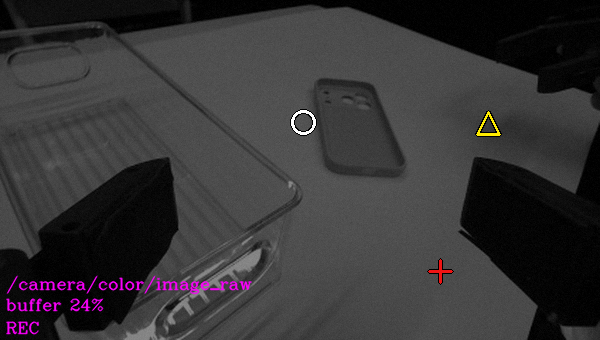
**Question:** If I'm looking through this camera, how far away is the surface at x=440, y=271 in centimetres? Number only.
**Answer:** 21.3

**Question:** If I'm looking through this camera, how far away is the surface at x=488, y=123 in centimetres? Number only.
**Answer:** 37.8

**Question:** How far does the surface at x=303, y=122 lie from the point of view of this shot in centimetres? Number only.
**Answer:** 32.6

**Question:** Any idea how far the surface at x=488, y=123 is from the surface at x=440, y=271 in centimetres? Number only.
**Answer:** 25.0

